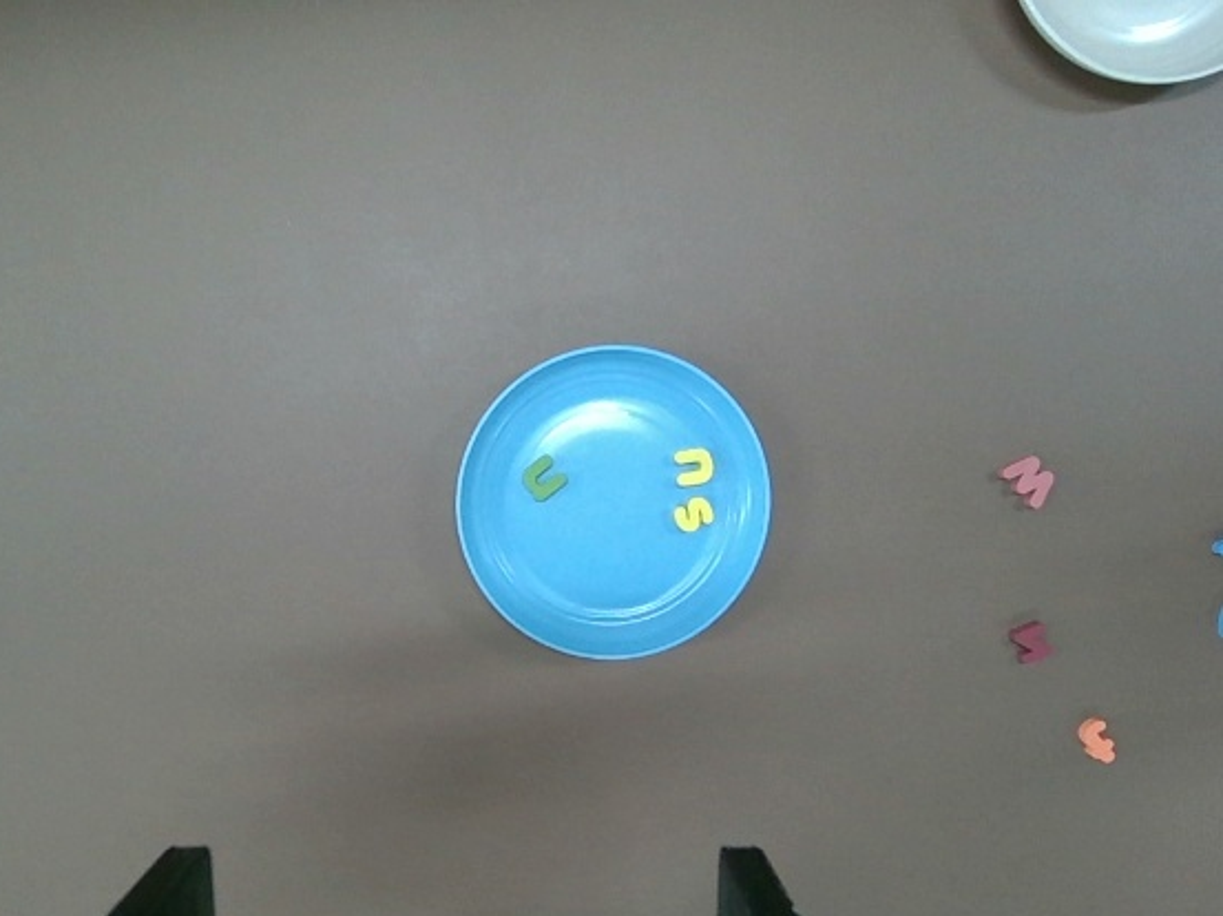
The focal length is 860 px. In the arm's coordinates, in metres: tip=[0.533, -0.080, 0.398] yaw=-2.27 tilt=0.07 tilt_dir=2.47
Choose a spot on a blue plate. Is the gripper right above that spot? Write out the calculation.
Blue plate: pixel (615, 476)
Going straight down, the gripper lands at: (505, 541)
Offset right in the picture ≈ 0.072 m
Offset up in the picture ≈ 0.038 m
Picture right, in the arm's axes = (cos(yaw), sin(yaw)) = (cos(-2.27), sin(-2.27)) = (-0.644, -0.765)
Picture up, in the arm's axes = (-sin(yaw), cos(yaw)) = (0.765, -0.644)
Move = offset right × picture right + offset up × picture up = 0.072 × (-0.644, -0.765) + 0.038 × (0.765, -0.644) = (-0.017, -0.080) m
Target = tip + move = (0.533, -0.080) + (-0.017, -0.080) = (0.516, -0.160) m
Length of the move = √((-0.017)² + (-0.080)²) = 0.082 m
Lined up (within 0.02 m)? 0.082 ≥ 0.02, so no
